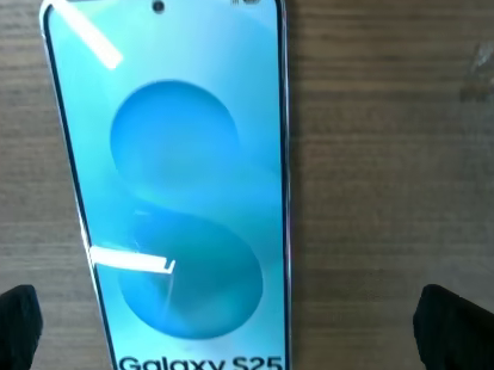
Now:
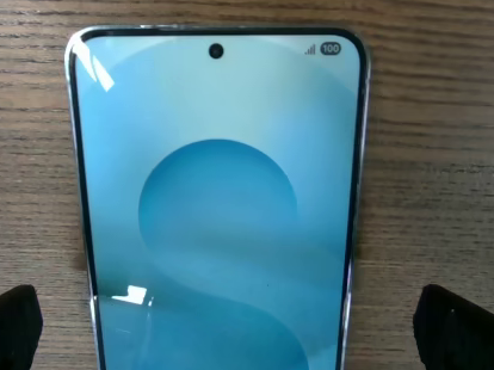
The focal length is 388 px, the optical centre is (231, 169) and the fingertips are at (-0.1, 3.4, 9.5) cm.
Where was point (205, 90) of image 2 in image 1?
[152, 38]
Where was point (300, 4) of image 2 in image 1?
out of view
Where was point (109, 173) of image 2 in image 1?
[85, 113]
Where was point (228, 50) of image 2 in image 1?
[168, 5]
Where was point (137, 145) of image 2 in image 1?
[104, 88]
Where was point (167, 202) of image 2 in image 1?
[133, 136]
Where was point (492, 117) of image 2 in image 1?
[405, 50]
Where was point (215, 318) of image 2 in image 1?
[183, 234]
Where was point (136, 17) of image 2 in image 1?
out of view
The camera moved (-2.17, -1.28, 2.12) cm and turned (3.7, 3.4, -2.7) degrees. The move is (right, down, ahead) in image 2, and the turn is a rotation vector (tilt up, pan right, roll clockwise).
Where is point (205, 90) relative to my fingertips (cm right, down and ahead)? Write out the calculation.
Match in image 1: (152, 38)
Lens distortion: small
Corrected for the turn = (152, 38) rotated by (-3.7, -3.4, 2.7) degrees = (135, 60)
Shift in x = 135 − 205 = -70 px
Pixels from centre = 135 − 231 = -96 px
Depth = (focal length × move right − pixels from centre × move ahead) / shift = (388 × (-2.17) − (-96) × 2.12) / (-70) = (-841.96 − (-203.52)) / (-70) = -638.44 / (-70) = 9.1 cm
Right of the camera = (x − centre x) × depth / focal length = (205 − 231) × 9.1 / 388 = -0.6 cm
Down from the camera = (y − centre y) × depth / focal length = (90 − 169) × 9.1 / 388 = -1.9 cm
Offset = (right, down, depth) − fingertips = (-0.6, -1.9, 9.1) − (-0.1, 3.4, 9.5) = (-0.5, -5.3, -0.4) cm
Is that point where the fingertips would close? no
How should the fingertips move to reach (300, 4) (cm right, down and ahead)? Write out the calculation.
Match in image 1: out of view, so can't triangulate
Depth ≈ 9.5 cm
Right of the camera = (x − centre x) × depth / focal length = (300 − 231) × 9.5 / 388 = 1.7 cm
Down from the camera = (y − centre y) × depth / focal length = (4 − 169) × 9.5 / 388 = -4.0 cm
Offset = (right, down, depth) − fingertips = (1.7, -4.0, 9.5) − (-0.1, 3.4, 9.5) = (1.8, -7.4, 0.0) cm
Is that point where the fingertips would close? no
